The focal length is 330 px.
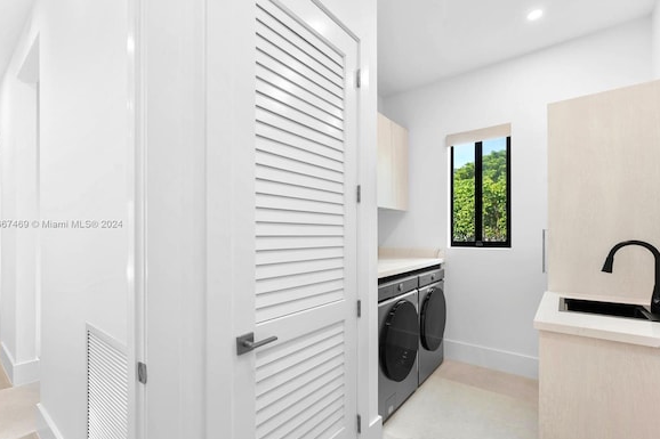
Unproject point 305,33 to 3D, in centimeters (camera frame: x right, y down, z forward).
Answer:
(-10, -75, 136)

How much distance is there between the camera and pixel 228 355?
1026mm

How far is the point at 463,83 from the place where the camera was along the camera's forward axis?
300cm

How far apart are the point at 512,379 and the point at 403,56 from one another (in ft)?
9.00

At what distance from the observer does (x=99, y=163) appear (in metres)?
1.28

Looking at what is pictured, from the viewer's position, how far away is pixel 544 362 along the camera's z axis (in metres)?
1.42

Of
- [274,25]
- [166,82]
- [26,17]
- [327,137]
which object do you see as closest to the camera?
[166,82]

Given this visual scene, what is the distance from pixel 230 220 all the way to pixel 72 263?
987mm

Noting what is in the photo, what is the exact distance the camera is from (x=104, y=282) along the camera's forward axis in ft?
4.04

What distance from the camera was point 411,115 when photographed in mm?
3300

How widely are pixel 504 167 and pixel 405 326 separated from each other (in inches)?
68.7

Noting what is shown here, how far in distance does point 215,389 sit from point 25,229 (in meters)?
2.65

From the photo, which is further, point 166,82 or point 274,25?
point 274,25

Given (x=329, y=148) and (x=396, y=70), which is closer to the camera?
(x=329, y=148)

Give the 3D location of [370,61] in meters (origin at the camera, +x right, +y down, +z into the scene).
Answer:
(0.22, -0.84, 1.77)

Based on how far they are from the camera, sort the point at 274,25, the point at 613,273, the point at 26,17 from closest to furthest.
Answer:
the point at 274,25 < the point at 613,273 < the point at 26,17

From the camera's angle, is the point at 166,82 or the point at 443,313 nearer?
the point at 166,82

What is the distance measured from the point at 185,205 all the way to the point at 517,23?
2.54 m

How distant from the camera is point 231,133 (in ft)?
3.43

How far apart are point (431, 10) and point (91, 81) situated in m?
1.97

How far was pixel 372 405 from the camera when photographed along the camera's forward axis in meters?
1.76

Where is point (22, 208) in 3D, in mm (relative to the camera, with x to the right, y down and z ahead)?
(-2352, -86, 2642)

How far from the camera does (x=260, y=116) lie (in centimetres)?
117
